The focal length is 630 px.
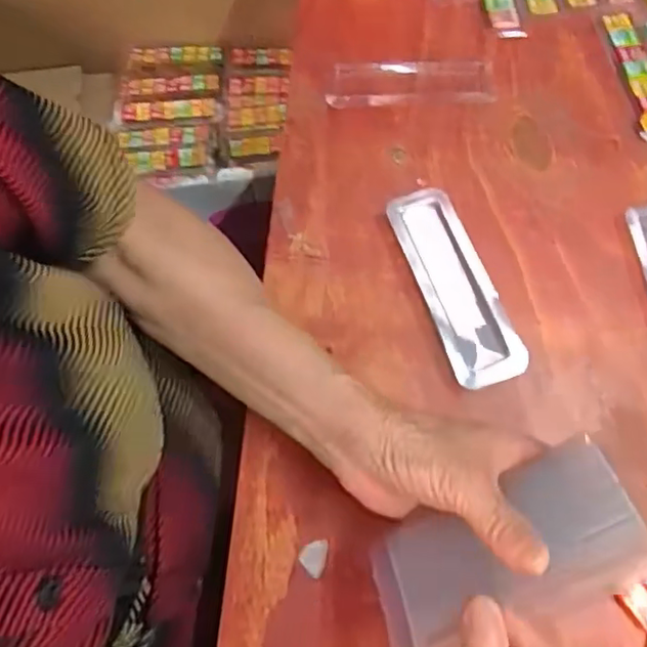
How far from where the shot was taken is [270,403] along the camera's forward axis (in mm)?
349

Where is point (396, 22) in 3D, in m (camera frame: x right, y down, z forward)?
(0.061, -0.254, 0.483)

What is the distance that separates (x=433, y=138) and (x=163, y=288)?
23.5 centimetres

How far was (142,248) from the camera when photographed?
349 millimetres

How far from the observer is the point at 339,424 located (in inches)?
13.02

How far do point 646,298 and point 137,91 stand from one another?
27.43 inches

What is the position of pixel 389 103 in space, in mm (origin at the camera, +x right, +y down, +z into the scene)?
(53, -176, 468)

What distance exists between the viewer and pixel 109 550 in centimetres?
32.3

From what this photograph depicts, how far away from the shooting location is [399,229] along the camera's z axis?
0.434 m

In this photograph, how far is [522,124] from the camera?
1.521ft

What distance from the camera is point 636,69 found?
1.548 ft

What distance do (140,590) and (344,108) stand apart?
13.37 inches

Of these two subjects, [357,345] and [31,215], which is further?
[357,345]

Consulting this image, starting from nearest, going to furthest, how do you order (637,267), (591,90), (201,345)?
(201,345), (637,267), (591,90)

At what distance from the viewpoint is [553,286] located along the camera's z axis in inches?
16.79

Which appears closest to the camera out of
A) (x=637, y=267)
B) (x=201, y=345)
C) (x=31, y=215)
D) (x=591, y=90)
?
(x=31, y=215)

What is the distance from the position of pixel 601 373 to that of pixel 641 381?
0.027 m

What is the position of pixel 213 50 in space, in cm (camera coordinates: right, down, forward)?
(-15.2, -38.6, 84.3)

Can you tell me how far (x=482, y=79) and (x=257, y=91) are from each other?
1.502ft

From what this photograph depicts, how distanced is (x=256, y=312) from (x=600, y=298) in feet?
0.801

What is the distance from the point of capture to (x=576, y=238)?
439mm

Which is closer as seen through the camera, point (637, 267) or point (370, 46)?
point (637, 267)
